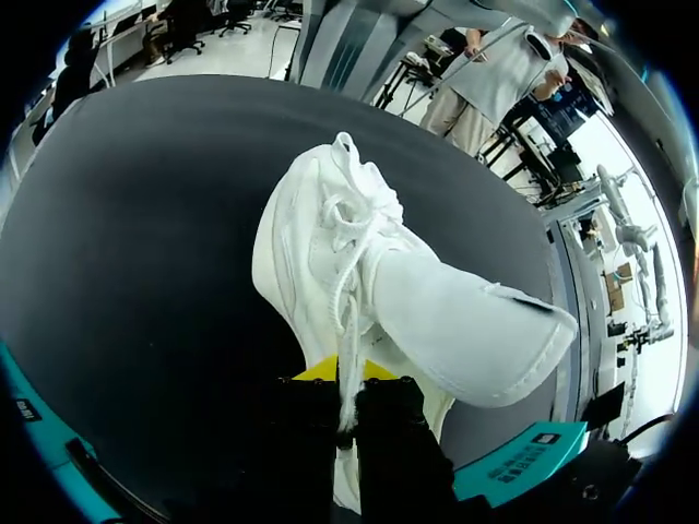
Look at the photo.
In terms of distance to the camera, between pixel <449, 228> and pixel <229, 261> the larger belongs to pixel <449, 228>.
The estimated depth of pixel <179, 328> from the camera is 17.2 centimeters.
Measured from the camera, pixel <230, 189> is 23.5 centimeters away.
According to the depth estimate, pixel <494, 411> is 26.4 centimeters from the camera.
